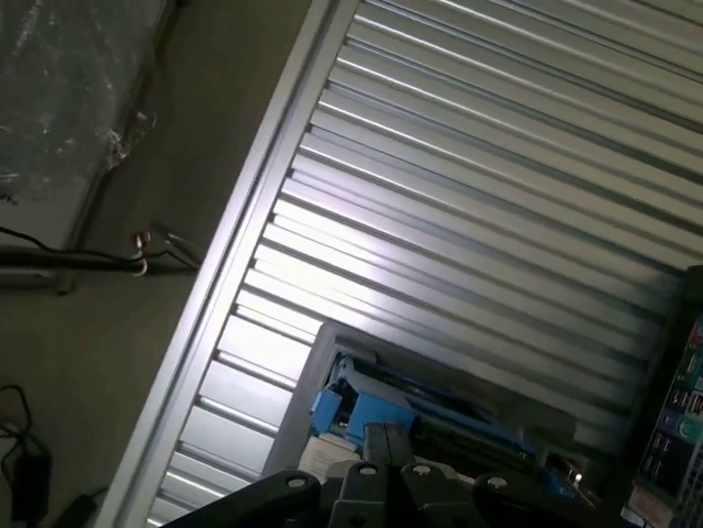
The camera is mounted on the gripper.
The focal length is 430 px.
Q1. Give the depth of the spot at (229, 340) relative to the camera. In centimeters, please. A rough figure will do.
A1. about 35 centimetres

Q2. Which is further off, the spot at (135, 190) or the spot at (353, 202)?
A2. the spot at (135, 190)

Q3. I want to know how far the spot at (658, 453) is from the camera. In centimeters, please. A rough figure will do.
A3. about 31 centimetres

Q4. What distance separates the spot at (135, 190) from the spot at (212, 249) in centimeters? A rough figure will do.
A4. about 98 centimetres

Q5. Quick one: depth of the spot at (212, 249) in centimeters? A rough figure will do.
A5. about 35 centimetres

